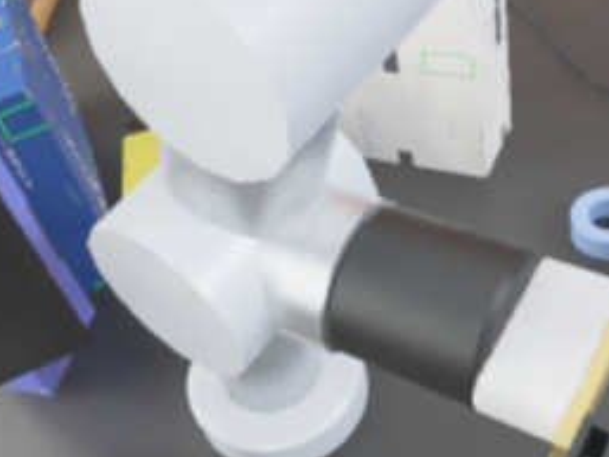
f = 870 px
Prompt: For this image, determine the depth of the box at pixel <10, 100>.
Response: 600 mm

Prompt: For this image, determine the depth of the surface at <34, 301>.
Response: 542 mm

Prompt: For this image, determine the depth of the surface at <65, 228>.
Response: 689 mm

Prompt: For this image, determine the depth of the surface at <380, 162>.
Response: 781 mm

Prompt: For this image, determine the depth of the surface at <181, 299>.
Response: 378 mm

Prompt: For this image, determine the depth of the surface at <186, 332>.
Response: 406 mm

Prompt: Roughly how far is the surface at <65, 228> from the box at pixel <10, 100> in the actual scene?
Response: 127 mm

